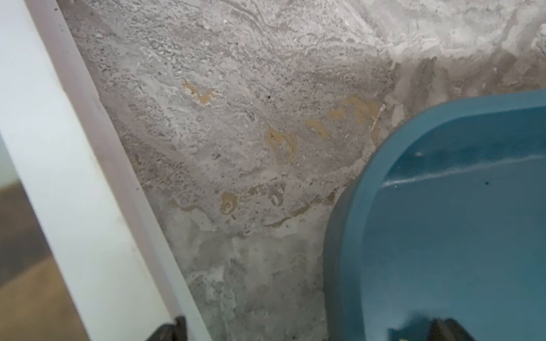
Operator: How far does the surface at (49, 188) sit from the surface at (61, 266) in meters?
Robot: 0.020 m
Operator: What's the depth of the surface at (224, 234) in this frame in meters?
Robot: 0.149 m
Operator: Camera distance of the surface at (286, 324) in meters?
Robot: 0.149 m
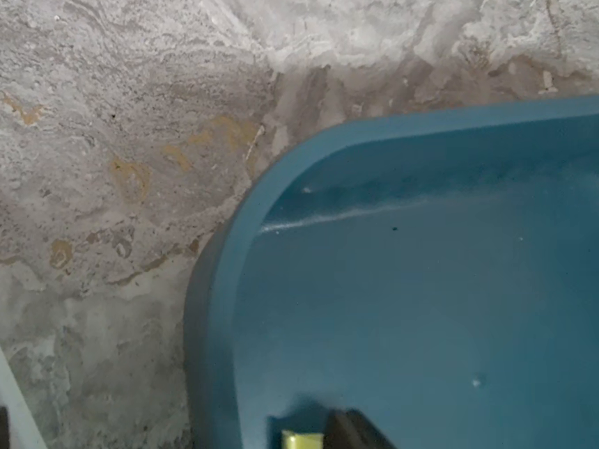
Operator: How far does the surface at (272, 394) sit from the surface at (262, 377) in meters?
Robot: 0.006 m
Operator: What's the depth of the surface at (81, 37) in this frame in meters?
Robot: 0.144 m
Operator: Camera distance of the surface at (577, 294) in meters?
Robot: 0.231 m
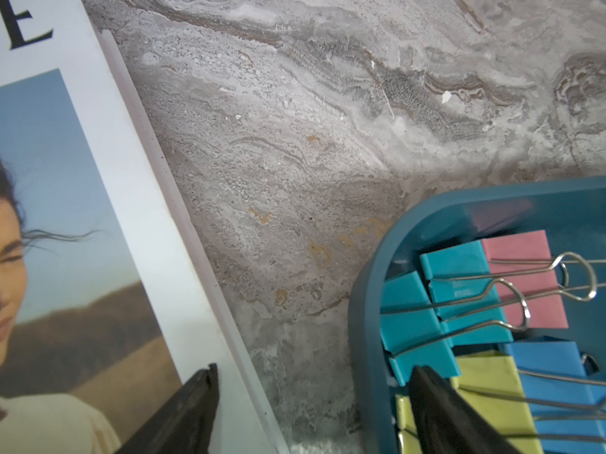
Operator: How far does the surface at (148, 22) sit from the surface at (348, 142) in meters?
Robot: 0.154 m
Operator: What's the depth of the surface at (148, 22) in this frame in meters?
Robot: 0.175 m
Operator: Camera distance of the surface at (66, 434) in meters?
Robot: 0.089 m
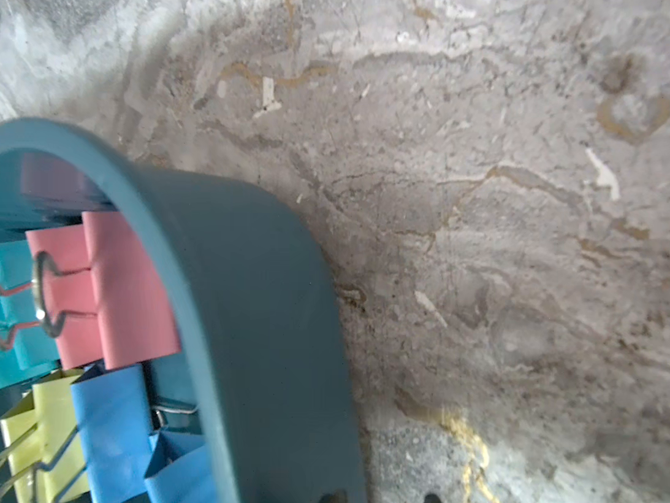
Operator: How far does the surface at (471, 280) sit from the surface at (178, 429) in meters?
Robot: 0.135 m
Operator: What's the depth of the surface at (178, 429) in this frame in meters?
Robot: 0.175 m
Operator: Camera distance of the surface at (622, 223) in meters?
Robot: 0.091 m
